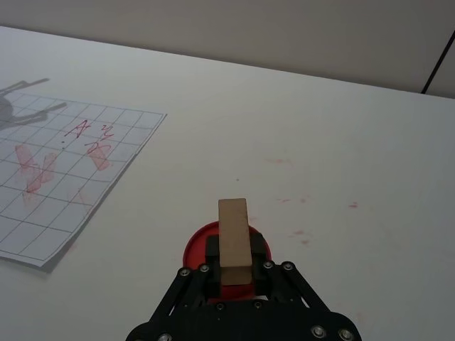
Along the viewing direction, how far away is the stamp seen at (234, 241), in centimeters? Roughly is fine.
16
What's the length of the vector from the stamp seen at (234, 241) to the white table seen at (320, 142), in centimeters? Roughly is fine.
19
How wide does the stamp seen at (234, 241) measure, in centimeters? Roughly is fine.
2
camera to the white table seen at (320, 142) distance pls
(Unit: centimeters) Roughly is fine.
31
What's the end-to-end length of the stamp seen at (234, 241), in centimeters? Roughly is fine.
5
